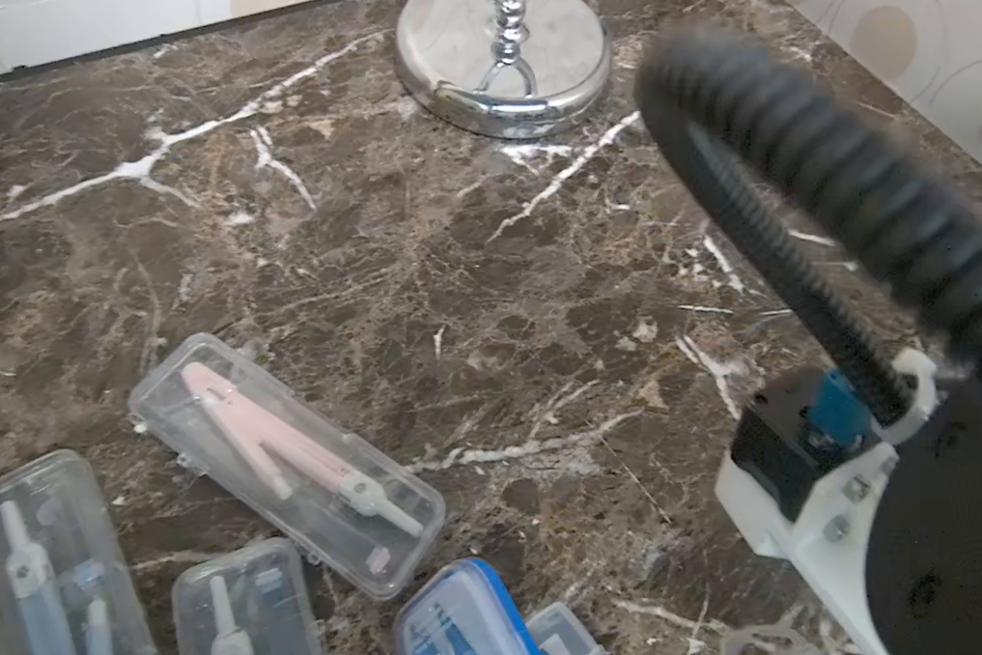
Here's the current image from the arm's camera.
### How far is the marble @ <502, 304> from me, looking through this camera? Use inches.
13.4 inches

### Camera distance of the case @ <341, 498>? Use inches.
10.5 inches

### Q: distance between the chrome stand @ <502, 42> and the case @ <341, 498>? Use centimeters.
28.8 centimeters

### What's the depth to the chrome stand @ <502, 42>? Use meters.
0.417 meters

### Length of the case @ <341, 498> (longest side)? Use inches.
5.5 inches

